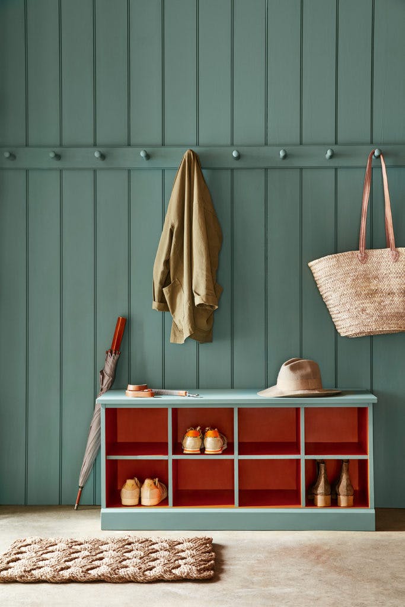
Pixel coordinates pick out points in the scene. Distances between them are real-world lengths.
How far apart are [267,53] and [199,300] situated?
1367mm

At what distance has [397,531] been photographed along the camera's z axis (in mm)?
2490

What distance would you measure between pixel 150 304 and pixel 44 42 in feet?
4.91

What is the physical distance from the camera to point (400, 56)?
2859mm

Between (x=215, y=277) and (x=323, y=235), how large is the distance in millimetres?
612

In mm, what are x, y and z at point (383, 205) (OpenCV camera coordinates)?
(943, -509, 2855)

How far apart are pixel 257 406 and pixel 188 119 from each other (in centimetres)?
152

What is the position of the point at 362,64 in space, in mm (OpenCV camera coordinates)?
(838, -1252, 2865)

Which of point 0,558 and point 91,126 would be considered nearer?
point 0,558

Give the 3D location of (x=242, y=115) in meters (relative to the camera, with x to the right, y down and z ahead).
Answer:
(0.21, -0.99, 2.88)

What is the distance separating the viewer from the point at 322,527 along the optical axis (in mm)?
2498

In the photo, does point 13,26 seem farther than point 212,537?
Yes

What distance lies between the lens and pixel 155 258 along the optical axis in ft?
9.20

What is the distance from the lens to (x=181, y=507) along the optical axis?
2.53 m

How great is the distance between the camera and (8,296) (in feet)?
9.53

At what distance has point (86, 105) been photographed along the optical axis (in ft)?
9.52

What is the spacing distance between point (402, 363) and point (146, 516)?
4.89ft

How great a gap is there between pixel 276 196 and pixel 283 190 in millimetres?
49

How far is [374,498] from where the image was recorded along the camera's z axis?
272cm

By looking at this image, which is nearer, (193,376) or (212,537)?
(212,537)

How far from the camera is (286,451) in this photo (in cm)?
261
